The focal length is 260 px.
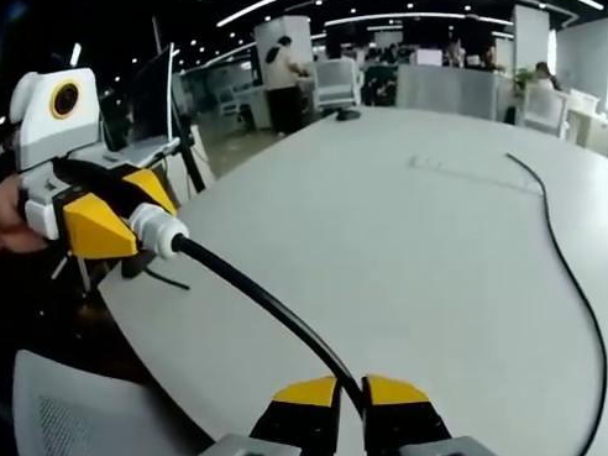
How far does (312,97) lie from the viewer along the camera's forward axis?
126.27 inches

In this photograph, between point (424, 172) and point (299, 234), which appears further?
point (424, 172)

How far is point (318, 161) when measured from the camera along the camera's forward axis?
0.628 meters

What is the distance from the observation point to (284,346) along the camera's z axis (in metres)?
0.251

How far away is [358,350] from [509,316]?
17.1cm

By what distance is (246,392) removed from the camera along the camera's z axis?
0.707 feet

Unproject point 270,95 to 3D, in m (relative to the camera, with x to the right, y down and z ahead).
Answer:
(-0.527, -1.856, 3.338)

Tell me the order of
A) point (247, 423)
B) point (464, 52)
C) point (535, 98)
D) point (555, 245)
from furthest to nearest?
1. point (464, 52)
2. point (535, 98)
3. point (555, 245)
4. point (247, 423)

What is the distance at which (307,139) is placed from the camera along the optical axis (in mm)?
808

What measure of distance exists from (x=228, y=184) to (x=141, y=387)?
1.606 feet

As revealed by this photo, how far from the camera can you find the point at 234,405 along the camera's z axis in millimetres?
205

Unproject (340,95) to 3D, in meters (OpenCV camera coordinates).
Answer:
(0.351, -1.454, 2.588)

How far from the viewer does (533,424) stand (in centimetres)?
10.8

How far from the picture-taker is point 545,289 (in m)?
0.211

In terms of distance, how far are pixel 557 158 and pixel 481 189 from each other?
17.37 inches

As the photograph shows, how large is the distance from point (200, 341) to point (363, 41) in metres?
3.831

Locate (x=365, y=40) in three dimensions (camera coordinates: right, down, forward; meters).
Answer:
(0.712, -2.599, 2.838)

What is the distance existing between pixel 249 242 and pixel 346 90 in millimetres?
2666

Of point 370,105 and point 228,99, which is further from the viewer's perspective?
point 228,99

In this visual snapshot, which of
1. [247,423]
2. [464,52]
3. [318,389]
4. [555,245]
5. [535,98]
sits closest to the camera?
[318,389]

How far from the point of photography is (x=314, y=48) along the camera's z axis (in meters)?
4.050

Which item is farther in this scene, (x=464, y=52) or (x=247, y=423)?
(x=464, y=52)

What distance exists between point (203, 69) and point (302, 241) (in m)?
5.322
